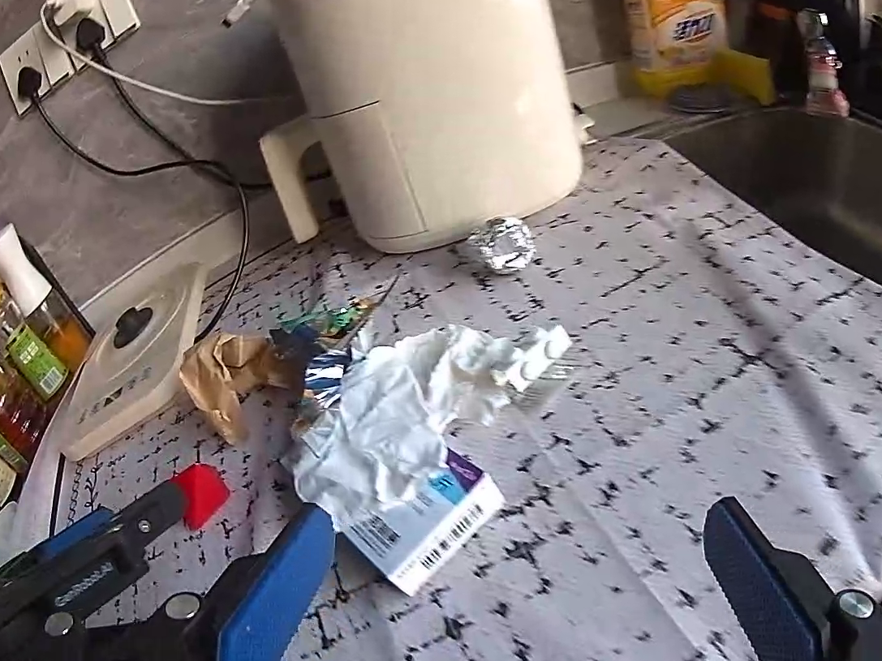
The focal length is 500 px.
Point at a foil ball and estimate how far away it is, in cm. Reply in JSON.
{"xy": [503, 241], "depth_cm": 33.3}
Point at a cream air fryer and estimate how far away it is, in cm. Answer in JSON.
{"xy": [428, 76], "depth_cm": 29.2}
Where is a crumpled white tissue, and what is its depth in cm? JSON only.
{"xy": [428, 399], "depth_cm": 26.8}
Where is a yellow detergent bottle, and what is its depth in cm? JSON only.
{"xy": [670, 2], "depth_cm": 46.3}
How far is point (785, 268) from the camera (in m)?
0.29
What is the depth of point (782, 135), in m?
0.52
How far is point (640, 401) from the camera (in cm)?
25.4
